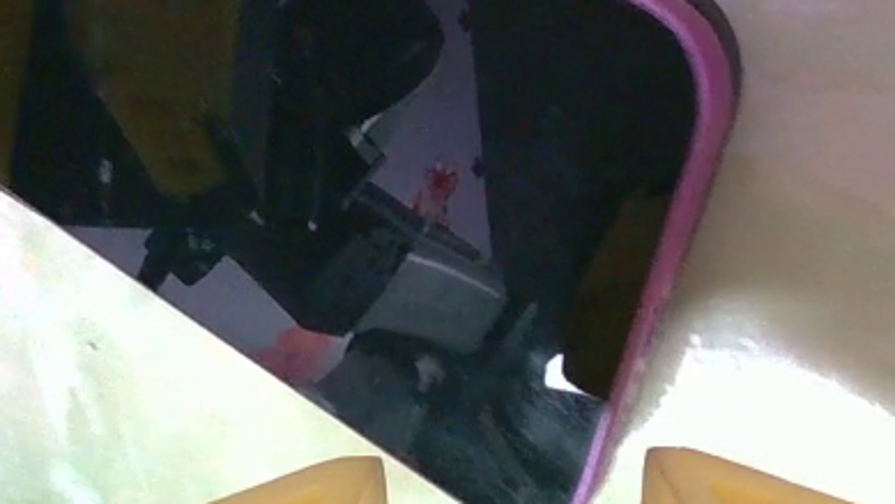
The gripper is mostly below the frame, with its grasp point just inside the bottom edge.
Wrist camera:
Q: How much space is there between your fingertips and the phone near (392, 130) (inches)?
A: Distance is 2 in.
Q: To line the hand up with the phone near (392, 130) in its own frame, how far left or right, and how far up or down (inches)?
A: Move 1 in to the left and 1 in up.
